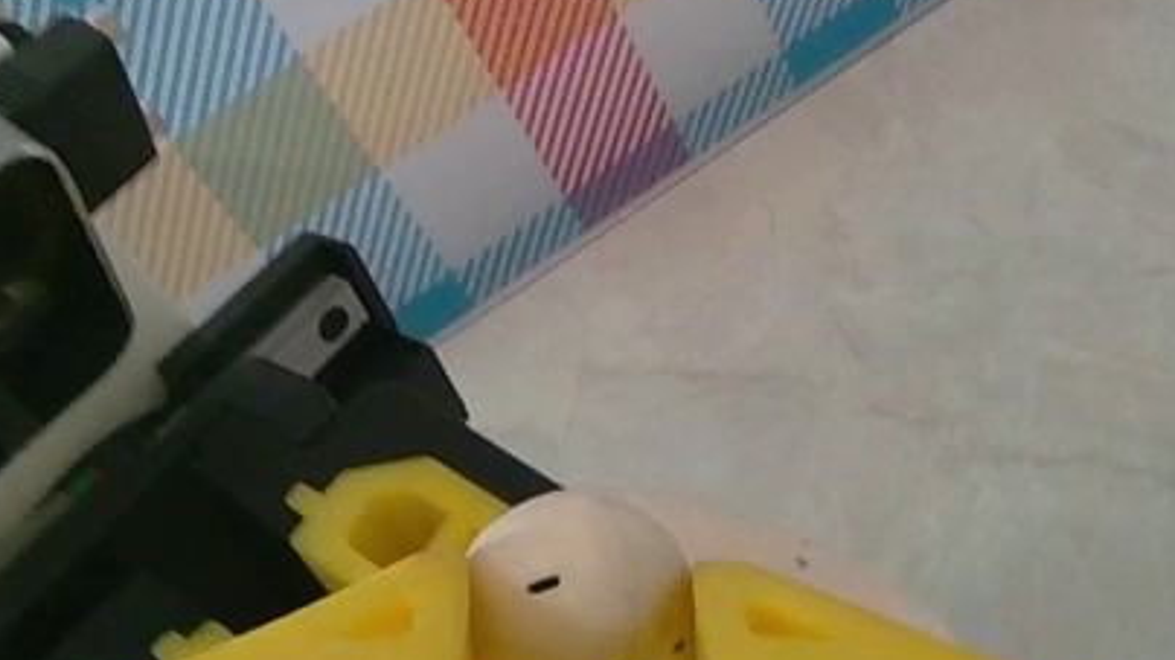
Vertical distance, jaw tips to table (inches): 11.5
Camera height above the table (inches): 14.4
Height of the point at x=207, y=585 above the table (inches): 10.6
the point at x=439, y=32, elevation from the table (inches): 5.1
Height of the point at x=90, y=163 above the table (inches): 12.8
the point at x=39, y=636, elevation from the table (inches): 11.1
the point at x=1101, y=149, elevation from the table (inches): 0.0
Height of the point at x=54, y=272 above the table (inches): 12.7
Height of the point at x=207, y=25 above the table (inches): 8.1
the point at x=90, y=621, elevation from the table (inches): 11.1
